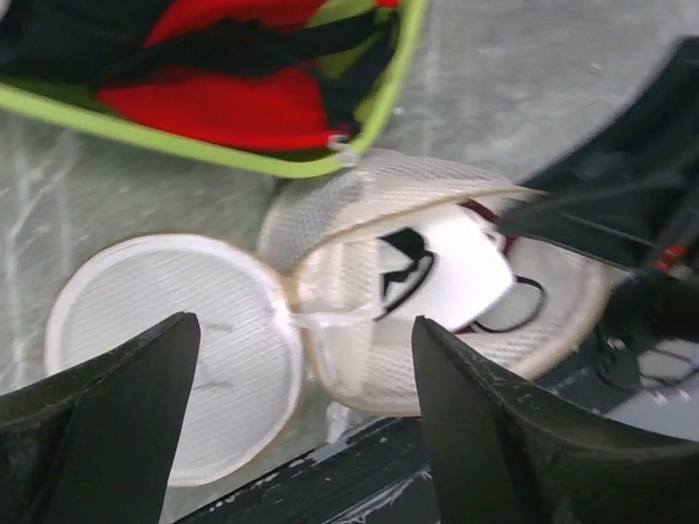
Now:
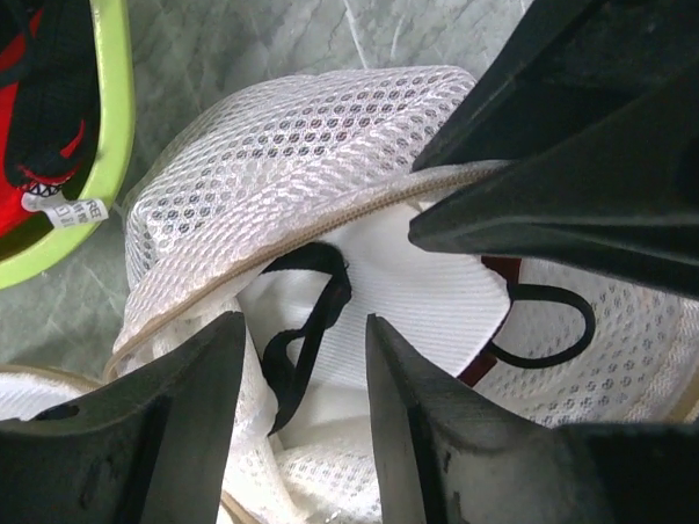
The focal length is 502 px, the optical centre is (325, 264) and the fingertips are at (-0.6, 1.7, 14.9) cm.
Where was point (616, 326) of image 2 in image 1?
[554, 304]
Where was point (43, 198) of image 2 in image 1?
[338, 142]
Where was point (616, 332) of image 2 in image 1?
[553, 307]
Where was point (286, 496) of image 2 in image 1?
[367, 370]
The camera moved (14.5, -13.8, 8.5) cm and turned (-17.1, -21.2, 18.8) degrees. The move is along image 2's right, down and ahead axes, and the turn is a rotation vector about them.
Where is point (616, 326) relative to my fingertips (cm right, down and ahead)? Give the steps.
Match in image 1: (554, 304)
Lens distortion: small
With the camera's turn undone = (554, 304) rotated by (17.1, 21.2, -18.8) degrees = (831, -3)
Shift in y = -3 - 326 = -329 px
Pixels from centre = -3 - 264 = -267 px
Depth = (focal length * move down - pixels from centre * move ahead) / shift = (502 * (-13.8) - (-267) * 8.5) / (-329) = (-6927.6 - (-2269.5)) / (-329) = -4658.1 / (-329) = 14.2 cm
Right of the camera = (x - centre x) * depth / focal length = (616 - 325) * 14.2 / 502 = 8.2 cm
Down from the camera = (y - centre y) * depth / focal length = (326 - 264) * 14.2 / 502 = 1.8 cm
From the fingertips = (right, down, depth) - fingertips = (8.2, 1.8, 14.2) - (-0.6, 1.7, 14.9) = (8.8, 0.1, -0.7) cm
Between the fingers? no
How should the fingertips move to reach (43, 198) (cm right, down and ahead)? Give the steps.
Match in image 1: (338, 142)
Lens distortion: small
With the camera's turn undone = (338, 142) rotated by (17.1, 21.2, -18.8) degrees = (469, -81)
Shift in x = 469 - 43 = 426 px
Pixels from centre = 469 - 325 = 144 px
Depth = (focal length * move right - pixels from centre * move ahead) / shift = (502 * 14.5 - 144 * 8.5) / 426 = (7279 - 1224) / 426 = 6055 / 426 = 14.2 cm
Right of the camera = (x - centre x) * depth / focal length = (43 - 325) * 14.2 / 502 = -8.0 cm
Down from the camera = (y - centre y) * depth / focal length = (198 - 264) * 14.2 / 502 = -1.9 cm
From the fingertips = (right, down, depth) - fingertips = (-8.0, -1.9, 14.2) - (-0.6, 1.7, 14.9) = (-7.4, -3.6, -0.7) cm
Between the fingers? no
